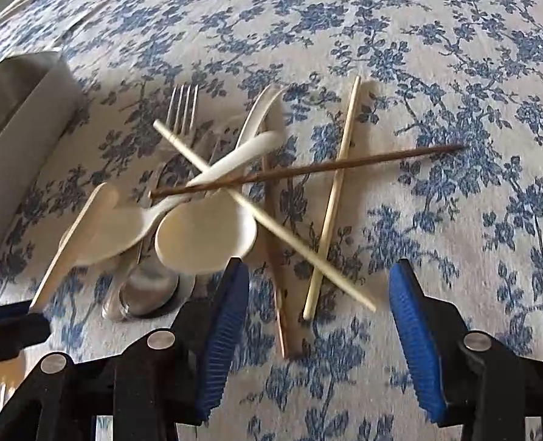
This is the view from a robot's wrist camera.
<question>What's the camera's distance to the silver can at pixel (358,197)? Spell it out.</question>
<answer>no silver can visible</answer>
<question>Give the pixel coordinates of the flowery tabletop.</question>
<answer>(443,58)</answer>
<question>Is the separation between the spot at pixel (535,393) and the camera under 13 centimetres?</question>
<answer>yes</answer>
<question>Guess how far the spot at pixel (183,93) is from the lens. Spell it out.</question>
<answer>thirty centimetres</answer>
